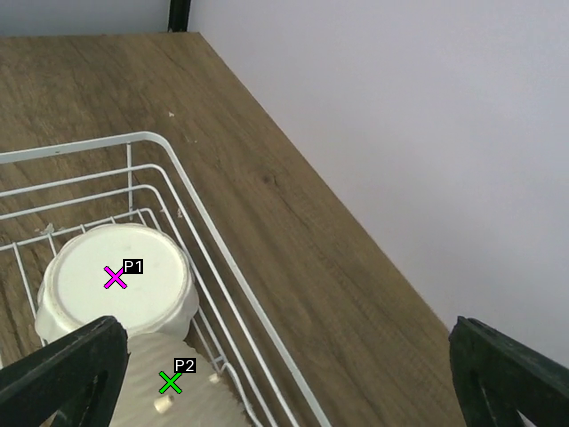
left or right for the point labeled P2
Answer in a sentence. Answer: I'd say left.
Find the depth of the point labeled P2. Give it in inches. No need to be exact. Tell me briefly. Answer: Looks like 9 inches.
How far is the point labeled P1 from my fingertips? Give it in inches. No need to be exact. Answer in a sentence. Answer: The gap is 10 inches.
